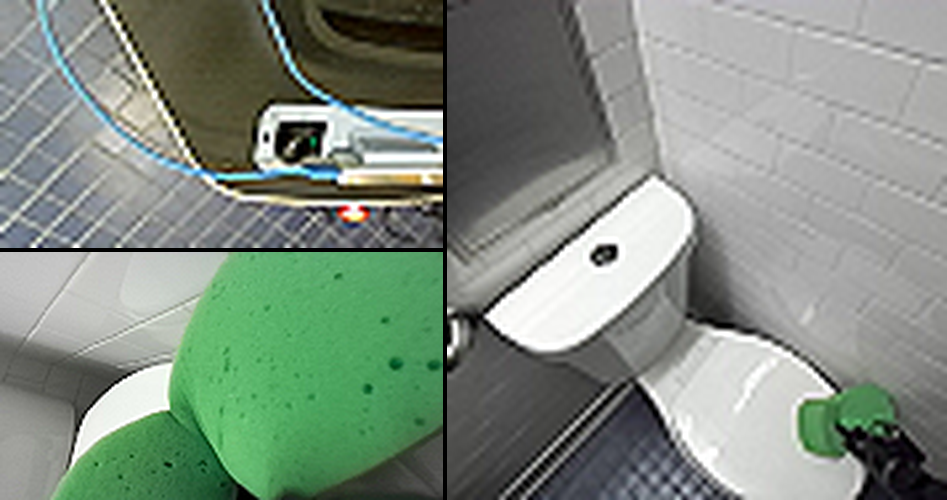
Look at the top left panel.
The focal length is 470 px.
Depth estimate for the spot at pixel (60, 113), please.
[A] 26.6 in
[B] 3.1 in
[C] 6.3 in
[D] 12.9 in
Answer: A
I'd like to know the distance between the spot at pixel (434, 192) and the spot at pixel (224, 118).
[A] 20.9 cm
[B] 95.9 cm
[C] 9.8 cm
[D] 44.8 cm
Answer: A
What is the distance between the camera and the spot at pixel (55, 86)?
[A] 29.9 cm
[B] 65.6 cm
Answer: B
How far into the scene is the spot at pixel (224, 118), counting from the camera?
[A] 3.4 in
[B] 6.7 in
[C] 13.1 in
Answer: C
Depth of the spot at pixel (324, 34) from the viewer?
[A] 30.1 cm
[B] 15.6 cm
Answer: A
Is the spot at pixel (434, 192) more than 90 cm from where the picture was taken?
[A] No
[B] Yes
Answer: A
